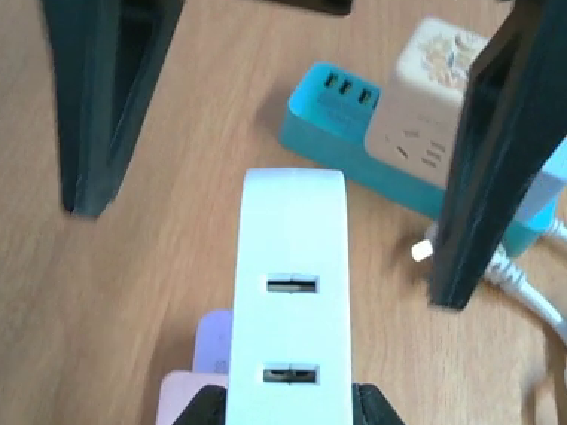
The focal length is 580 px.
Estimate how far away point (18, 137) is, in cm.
32.3
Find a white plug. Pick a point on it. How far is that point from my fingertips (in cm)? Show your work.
Where the fingertips would meet: at (289, 417), depth ≈ 9.5 cm
White plug: at (287, 422), depth ≈ 7.6 cm
Ahead = object depth - fingertip depth = 7.6 - 9.5 = -1.9 cm
Right of the fingertips ≈ 0.0 cm
Down from the fingertips ≈ -0.6 cm
Total distance = √(ahead² + right² + down²) = √((-1.9)² + 0.0² + (-0.6)²) = 2.0 cm
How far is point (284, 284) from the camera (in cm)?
8.6
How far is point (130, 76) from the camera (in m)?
0.150
